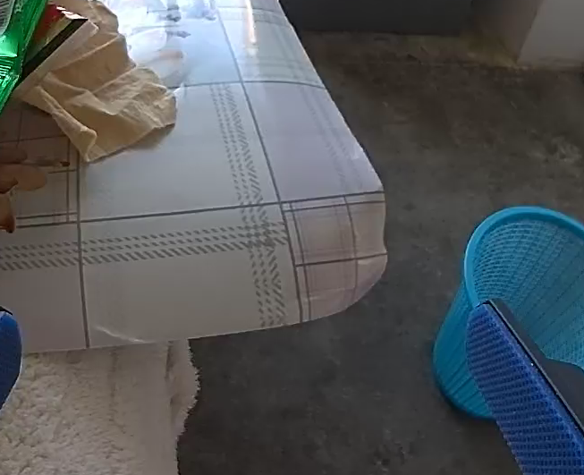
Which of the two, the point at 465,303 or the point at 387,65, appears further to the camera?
the point at 387,65

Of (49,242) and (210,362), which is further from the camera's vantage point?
(210,362)

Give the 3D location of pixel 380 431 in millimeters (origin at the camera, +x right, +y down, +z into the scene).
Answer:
(119, 259, 693)

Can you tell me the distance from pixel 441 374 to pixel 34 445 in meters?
0.627

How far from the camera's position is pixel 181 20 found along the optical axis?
0.366m

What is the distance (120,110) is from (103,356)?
5.28 inches

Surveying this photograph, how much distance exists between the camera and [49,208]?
0.251m

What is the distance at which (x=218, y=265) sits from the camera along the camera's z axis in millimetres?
256

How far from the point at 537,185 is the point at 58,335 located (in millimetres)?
1006

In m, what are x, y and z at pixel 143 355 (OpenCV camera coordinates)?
(-0.068, 0.057, 0.248)

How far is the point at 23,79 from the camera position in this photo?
23.7 cm

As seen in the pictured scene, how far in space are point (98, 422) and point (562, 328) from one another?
67.1 cm

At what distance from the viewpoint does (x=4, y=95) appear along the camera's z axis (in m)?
0.210

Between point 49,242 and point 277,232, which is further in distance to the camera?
point 277,232

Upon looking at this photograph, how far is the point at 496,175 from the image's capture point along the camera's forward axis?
3.359 feet

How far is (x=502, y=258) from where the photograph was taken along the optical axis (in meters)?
0.703

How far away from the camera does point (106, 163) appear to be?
27.3 centimetres

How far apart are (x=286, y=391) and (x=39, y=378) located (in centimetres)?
52.4

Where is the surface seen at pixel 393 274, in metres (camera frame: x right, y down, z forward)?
(0.159, 0.059, 0.851)

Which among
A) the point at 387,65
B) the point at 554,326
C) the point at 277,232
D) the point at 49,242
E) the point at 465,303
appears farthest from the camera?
the point at 387,65

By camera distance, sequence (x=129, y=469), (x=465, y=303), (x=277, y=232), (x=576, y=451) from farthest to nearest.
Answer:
1. (x=465, y=303)
2. (x=277, y=232)
3. (x=129, y=469)
4. (x=576, y=451)

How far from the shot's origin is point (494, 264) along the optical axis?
2.301 ft

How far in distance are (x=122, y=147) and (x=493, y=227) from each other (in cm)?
51.3
